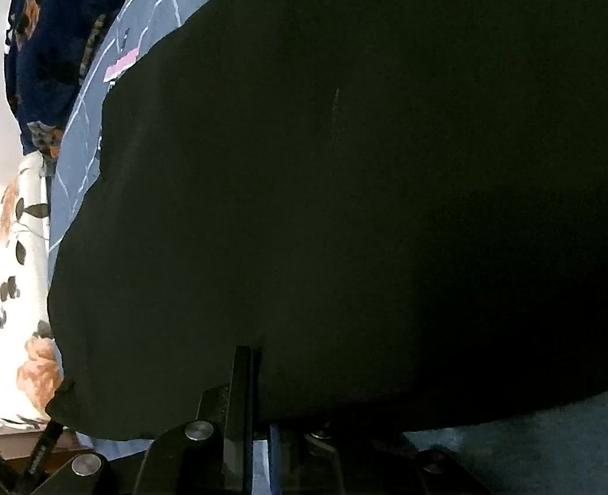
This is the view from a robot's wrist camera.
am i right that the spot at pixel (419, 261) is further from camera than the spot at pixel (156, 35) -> no
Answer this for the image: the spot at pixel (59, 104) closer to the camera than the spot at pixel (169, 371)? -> no
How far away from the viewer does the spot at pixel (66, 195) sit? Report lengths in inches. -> around 17.4 inches
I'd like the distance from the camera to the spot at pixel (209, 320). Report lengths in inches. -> around 5.7 inches
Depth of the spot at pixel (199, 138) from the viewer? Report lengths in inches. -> around 5.7 inches
